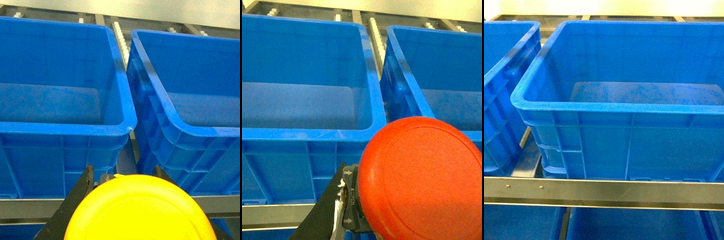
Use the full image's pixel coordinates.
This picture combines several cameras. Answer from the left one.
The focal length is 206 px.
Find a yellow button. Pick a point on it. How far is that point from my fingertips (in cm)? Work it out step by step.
Where the fingertips would meet: at (123, 174), depth ≈ 10.1 cm
Yellow button: at (141, 215), depth ≈ 6.7 cm
Forward = object depth - fingertip depth = 6.7 - 10.1 = -3.4 cm
Right of the fingertips ≈ 0.3 cm
Down from the fingertips ≈ 0.6 cm
Total distance = sqrt(forward^2 + right^2 + down^2) = sqrt((-3.4)^2 + 0.3^2 + 0.6^2) = 3.5 cm
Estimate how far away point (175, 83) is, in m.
0.55
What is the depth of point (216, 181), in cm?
32.2
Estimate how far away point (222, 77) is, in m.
0.55
